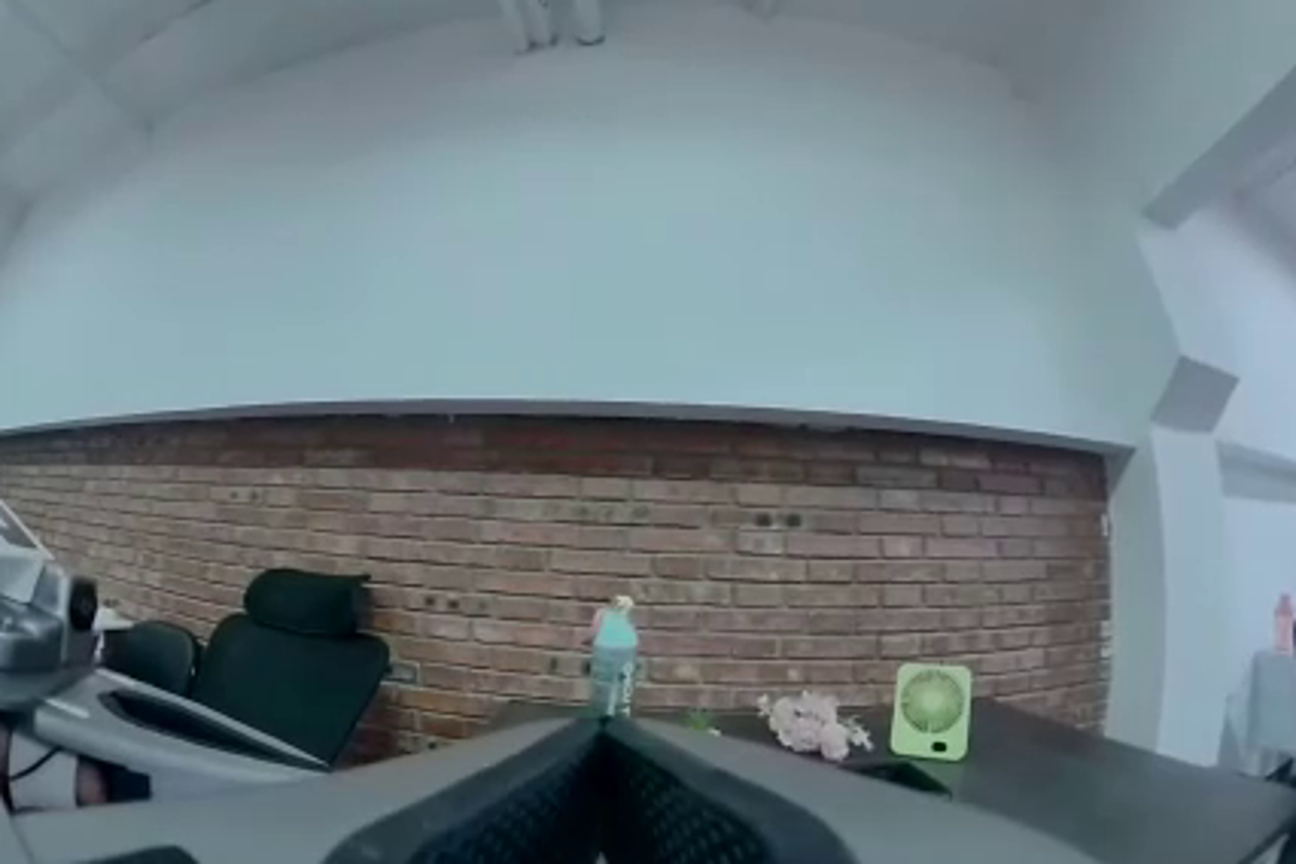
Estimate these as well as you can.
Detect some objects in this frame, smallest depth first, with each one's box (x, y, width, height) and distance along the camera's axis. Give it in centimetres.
1. green square fan: [891, 663, 83, 98], 68.2 cm
2. pink flower bouquet: [758, 691, 115, 73], 72.9 cm
3. clear plastic bottle: [590, 596, 49, 122], 73.8 cm
4. black mesh office chair: [192, 569, 197, 198], 86.0 cm

